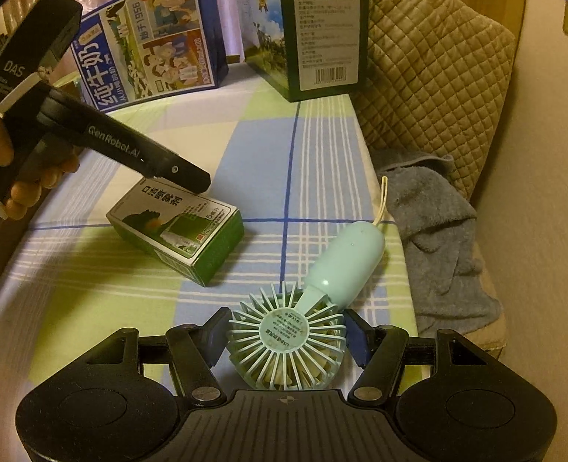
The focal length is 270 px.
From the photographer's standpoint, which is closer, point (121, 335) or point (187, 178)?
point (121, 335)

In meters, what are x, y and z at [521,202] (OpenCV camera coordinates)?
(0.582, -0.083, 0.491)

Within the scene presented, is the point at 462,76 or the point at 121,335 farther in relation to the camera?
the point at 462,76

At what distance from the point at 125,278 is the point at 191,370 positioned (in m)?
0.18

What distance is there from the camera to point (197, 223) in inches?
7.72

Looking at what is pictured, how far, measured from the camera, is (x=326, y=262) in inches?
5.90

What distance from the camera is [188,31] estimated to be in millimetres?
344

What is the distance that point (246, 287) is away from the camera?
19.5 cm

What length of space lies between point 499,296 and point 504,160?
371mm

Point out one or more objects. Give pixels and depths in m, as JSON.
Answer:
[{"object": "mint handheld fan", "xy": [287, 352], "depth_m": 0.112}, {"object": "small green box", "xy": [176, 233], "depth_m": 0.192}, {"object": "checked worktop", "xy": [317, 148], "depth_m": 0.294}]

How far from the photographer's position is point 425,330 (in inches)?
17.23

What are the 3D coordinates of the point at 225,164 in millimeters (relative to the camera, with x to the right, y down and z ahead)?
(-62, -71, 287)

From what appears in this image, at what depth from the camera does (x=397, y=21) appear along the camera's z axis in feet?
1.26

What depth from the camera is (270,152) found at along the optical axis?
294 millimetres

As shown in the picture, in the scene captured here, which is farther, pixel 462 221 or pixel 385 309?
pixel 462 221

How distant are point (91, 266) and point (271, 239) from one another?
6.94 inches

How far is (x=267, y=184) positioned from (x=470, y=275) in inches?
19.70

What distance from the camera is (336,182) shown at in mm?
257
